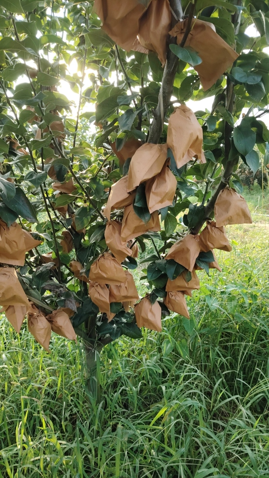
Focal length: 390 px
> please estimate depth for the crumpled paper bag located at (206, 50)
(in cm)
Looks like 97.6 centimeters.
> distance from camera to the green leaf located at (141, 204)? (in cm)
Somewhere near 115.1 centimeters.
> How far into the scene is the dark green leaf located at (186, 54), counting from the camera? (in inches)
It's roughly 37.1 inches from the lens.
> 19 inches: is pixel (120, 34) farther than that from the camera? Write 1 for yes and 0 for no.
1
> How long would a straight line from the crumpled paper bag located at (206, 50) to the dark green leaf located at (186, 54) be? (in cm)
Best guess: 7.0 centimeters.
